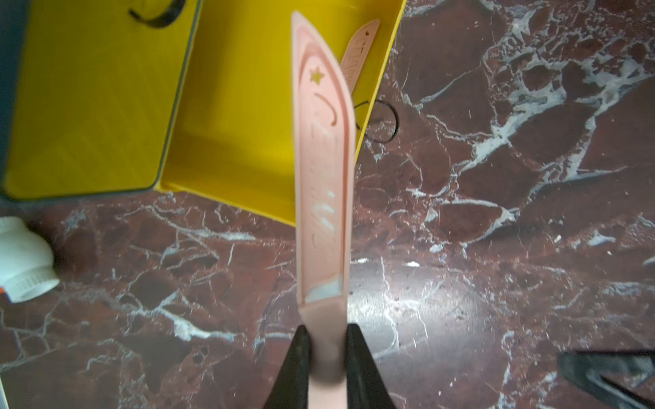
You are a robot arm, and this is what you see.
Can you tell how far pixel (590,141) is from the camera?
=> ~214 mm.
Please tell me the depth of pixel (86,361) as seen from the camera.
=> ~252 mm.
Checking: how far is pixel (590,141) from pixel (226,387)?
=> ~432 mm.
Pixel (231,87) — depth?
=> ~210 mm.
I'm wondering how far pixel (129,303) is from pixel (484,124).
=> ~396 mm.
